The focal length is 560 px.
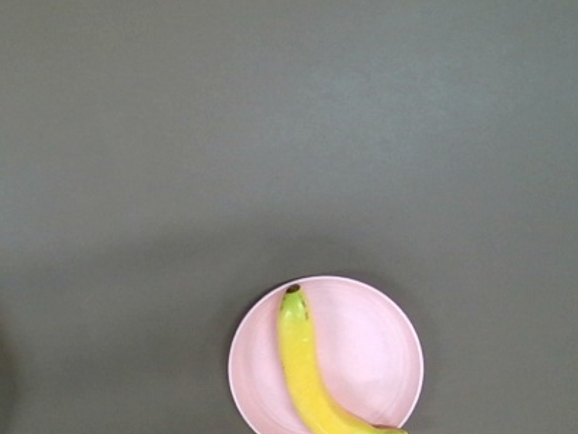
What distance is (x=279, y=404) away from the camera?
575 millimetres

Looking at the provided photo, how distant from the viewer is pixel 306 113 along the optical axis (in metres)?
0.560

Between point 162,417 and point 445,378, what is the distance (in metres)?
0.309

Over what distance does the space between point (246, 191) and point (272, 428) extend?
0.252m

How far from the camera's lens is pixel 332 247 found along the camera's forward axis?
571 mm

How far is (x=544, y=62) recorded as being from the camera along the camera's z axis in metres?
0.555

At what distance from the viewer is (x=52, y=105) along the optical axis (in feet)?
1.838

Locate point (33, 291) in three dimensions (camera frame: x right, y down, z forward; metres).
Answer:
(-0.276, 0.080, 0.575)

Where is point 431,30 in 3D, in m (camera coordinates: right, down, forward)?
(0.134, -0.176, 0.553)

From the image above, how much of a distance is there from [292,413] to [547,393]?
0.268 m

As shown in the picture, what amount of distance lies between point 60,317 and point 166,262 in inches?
5.26

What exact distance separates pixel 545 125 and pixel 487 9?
123 millimetres

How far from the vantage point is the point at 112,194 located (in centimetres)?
56.7

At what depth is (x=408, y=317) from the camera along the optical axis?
1.891 feet

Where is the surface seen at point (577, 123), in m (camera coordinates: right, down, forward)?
(0.276, -0.088, 0.560)

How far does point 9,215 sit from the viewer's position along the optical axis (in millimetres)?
570

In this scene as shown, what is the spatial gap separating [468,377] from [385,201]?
20.6 cm

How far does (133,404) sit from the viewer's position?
586 mm
